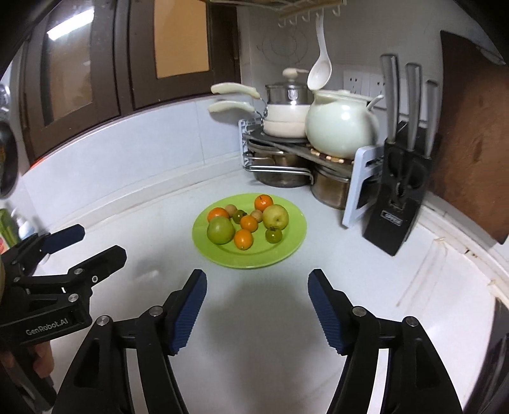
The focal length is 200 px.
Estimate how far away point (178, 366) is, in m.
0.181
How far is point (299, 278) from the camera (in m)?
0.292
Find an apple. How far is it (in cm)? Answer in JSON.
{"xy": [274, 214], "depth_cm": 35.5}
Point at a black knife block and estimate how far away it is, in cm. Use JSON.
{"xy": [407, 171], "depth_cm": 21.6}
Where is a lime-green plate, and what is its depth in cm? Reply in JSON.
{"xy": [262, 255], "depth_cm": 31.7}
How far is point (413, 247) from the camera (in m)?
0.314
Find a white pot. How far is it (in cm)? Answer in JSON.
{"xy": [340, 122], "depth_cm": 28.8}
